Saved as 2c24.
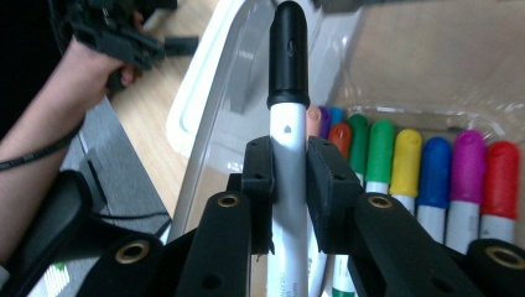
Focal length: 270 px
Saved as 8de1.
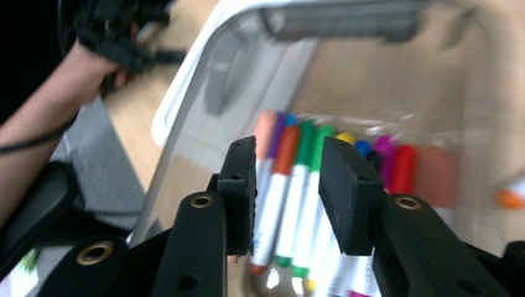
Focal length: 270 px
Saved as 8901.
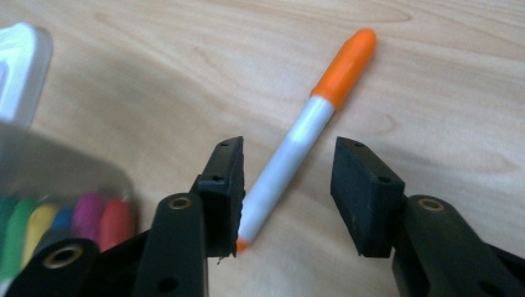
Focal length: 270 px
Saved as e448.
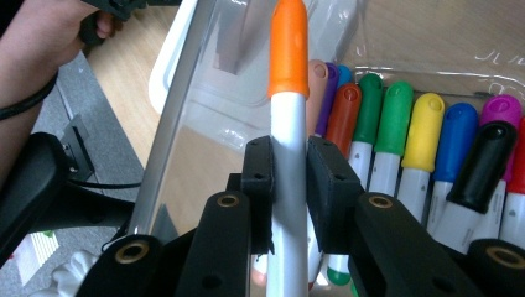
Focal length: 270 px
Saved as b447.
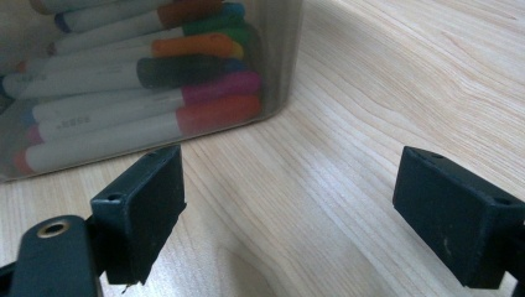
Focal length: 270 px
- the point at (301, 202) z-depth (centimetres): 14
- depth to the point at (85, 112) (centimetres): 15
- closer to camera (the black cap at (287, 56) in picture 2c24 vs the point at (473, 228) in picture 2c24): black cap at (287, 56) in picture 2c24
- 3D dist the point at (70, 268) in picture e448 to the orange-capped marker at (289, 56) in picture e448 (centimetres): 34
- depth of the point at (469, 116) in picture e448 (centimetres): 15
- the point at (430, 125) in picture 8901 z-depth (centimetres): 13
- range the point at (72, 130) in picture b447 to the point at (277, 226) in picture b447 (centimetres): 12
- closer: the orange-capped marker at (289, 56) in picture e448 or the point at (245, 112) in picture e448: orange-capped marker at (289, 56) in picture e448
